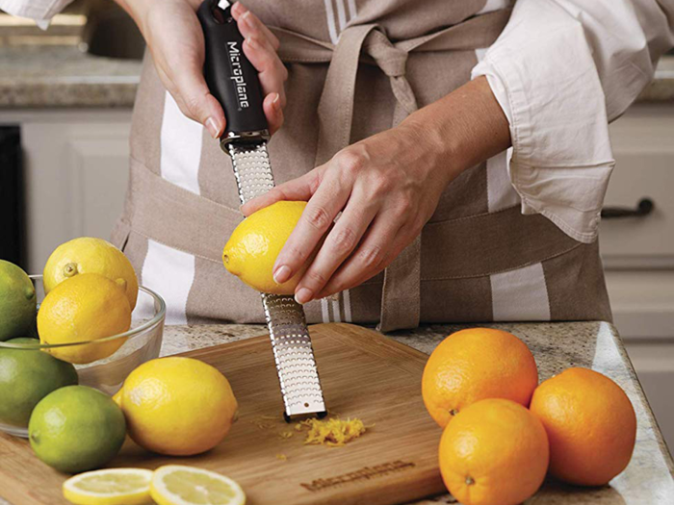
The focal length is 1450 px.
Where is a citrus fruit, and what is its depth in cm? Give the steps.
Position in the image: (177, 406)
Edge pixels: (116, 396), (235, 414)
Apparent span = √((235 - 116)² + (414 - 396)²) = 120 px
True span ≈ 8.2 cm
Distance from the camera = focal length × true span / apparent span = 1450 × 8.2 / 120 = 99.1 cm
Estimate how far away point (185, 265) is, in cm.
137.3
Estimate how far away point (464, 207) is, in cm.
132.2
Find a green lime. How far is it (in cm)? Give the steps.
Position in the image: (76, 429)
Edge pixels: (28, 433), (125, 425)
Apparent span = √((125 - 28)² + (433 - 425)²) = 97 px
True span ≈ 6.5 cm
Distance from the camera = focal length × true span / apparent span = 1450 × 6.5 / 97 = 97.2 cm
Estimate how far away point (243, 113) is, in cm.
121.6
